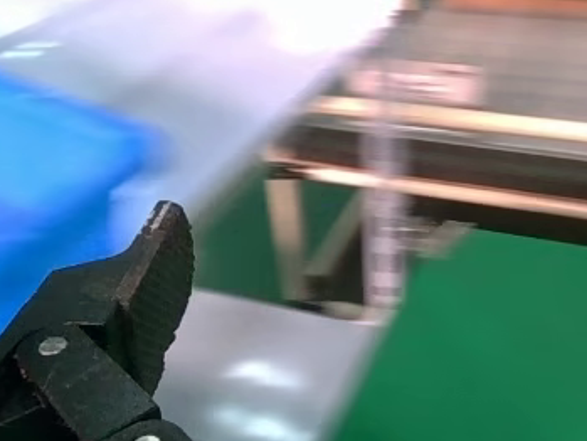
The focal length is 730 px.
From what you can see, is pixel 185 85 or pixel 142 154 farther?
pixel 185 85

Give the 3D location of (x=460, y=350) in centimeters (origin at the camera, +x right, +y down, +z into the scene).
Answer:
(15.9, 12.4, 68.7)

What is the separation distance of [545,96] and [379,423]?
67.5cm

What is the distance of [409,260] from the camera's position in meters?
0.865

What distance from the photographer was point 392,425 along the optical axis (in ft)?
2.051

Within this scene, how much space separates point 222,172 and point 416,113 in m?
0.673

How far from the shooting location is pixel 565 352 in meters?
0.666

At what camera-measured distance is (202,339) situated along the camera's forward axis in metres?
0.878

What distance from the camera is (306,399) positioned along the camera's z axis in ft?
2.500

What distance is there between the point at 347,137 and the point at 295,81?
532 mm

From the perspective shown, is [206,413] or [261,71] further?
[206,413]

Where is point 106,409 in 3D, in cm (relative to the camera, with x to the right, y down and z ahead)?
(-2.4, 2.4, 9.9)

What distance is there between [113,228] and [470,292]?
0.483 meters

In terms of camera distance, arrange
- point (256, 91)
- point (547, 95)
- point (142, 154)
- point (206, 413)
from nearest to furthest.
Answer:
1. point (142, 154)
2. point (256, 91)
3. point (206, 413)
4. point (547, 95)

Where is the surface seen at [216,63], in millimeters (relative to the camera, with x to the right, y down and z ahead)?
(-59, -124, 583)

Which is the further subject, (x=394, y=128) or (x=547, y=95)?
(x=547, y=95)

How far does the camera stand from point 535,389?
63.3 centimetres

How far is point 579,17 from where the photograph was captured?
138.6 cm

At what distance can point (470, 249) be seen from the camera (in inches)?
32.10

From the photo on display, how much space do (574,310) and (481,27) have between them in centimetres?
82.5

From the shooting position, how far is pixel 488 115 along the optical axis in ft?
3.415

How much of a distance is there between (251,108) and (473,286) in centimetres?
35.8

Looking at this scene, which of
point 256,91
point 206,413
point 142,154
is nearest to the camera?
point 142,154
